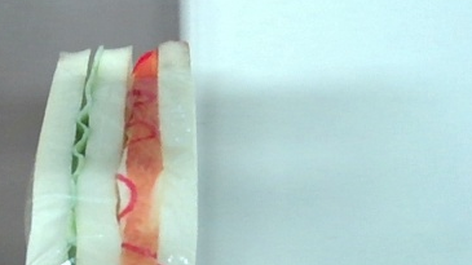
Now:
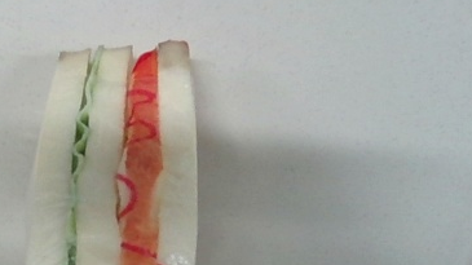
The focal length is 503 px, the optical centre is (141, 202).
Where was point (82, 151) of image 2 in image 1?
moved
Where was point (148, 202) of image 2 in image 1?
moved
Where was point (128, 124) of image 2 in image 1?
moved
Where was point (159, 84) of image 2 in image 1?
moved
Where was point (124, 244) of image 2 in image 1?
moved
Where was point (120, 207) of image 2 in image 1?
moved
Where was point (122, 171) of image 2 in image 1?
moved
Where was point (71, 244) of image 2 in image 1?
moved
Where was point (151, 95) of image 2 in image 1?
moved
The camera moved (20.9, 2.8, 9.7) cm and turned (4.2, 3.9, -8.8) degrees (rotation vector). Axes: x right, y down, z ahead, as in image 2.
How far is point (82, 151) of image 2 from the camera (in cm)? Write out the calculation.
Same point in image 1: it moved, so can't triangulate
Depth ≈ 15.9 cm
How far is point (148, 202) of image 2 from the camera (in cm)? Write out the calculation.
Same point in image 1: it moved, so can't triangulate
Depth ≈ 14.7 cm
